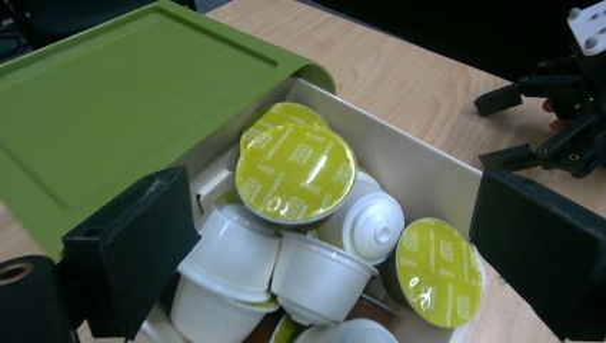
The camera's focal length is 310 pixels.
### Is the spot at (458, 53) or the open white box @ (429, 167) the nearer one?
The open white box @ (429, 167)

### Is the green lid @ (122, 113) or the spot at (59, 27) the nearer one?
The green lid @ (122, 113)

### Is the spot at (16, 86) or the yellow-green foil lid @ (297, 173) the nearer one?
The yellow-green foil lid @ (297, 173)

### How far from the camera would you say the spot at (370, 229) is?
0.146 metres

